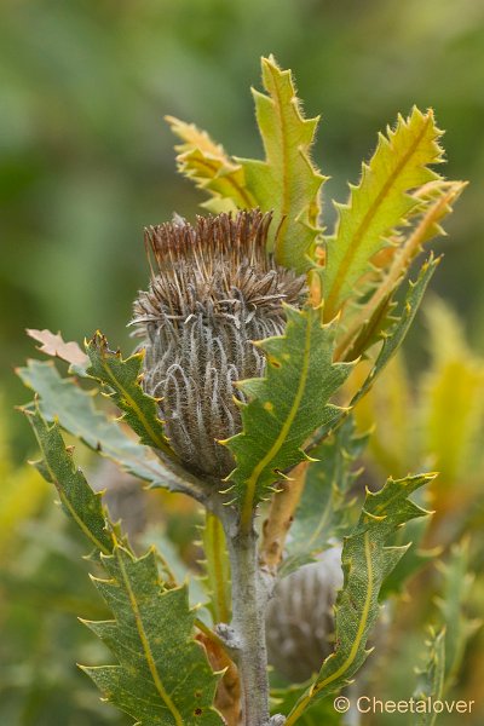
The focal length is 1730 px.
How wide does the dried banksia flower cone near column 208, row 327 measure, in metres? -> About 0.036 m across.
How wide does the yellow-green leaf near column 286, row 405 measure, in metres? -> About 0.023 m across.
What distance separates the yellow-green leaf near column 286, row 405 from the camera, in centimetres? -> I'd say 40.8 cm.
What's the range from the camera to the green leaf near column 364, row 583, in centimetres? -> 41.4 cm.
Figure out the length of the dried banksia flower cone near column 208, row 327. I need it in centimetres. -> Roughly 6.3 cm.
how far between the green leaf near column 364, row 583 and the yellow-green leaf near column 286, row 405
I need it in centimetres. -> They're about 4.7 cm apart.
